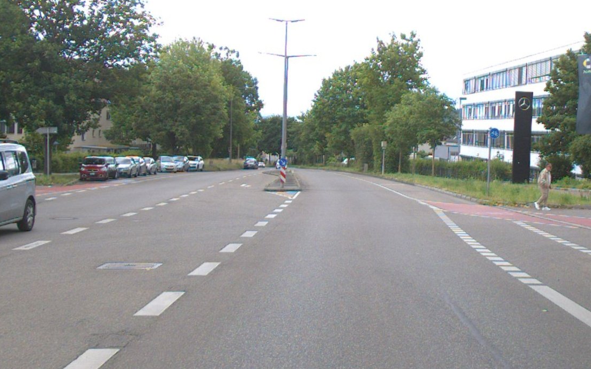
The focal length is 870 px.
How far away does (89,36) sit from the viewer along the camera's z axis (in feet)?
183

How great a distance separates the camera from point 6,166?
1737 centimetres

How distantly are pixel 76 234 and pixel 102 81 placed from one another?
41812 mm

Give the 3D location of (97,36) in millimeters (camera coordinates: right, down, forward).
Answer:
(-12697, -9108, 56498)

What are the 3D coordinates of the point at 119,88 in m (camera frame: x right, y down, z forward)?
(-11.56, -6.08, 57.98)

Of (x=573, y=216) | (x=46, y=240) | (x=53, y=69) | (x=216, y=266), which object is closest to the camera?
(x=216, y=266)

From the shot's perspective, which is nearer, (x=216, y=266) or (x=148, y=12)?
(x=216, y=266)

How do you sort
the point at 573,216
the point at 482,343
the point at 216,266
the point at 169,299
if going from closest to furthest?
the point at 482,343 → the point at 169,299 → the point at 216,266 → the point at 573,216

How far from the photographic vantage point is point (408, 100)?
66.3m

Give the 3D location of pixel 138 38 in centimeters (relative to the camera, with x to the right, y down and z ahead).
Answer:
(-1013, -904, 5672)

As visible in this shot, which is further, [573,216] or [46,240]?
[573,216]

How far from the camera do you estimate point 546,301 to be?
9.31 m

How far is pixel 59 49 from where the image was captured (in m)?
53.7

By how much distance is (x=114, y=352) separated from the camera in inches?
274

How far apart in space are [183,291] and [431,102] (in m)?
49.8

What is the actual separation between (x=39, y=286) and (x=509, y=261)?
691 centimetres

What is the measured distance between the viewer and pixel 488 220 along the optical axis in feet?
77.3

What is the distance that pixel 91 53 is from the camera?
58.3 m

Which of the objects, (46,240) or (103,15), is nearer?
(46,240)

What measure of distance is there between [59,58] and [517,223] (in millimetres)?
39394

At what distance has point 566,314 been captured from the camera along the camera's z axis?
28.1 feet

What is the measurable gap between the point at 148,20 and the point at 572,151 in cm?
2818

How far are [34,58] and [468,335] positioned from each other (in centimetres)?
5413
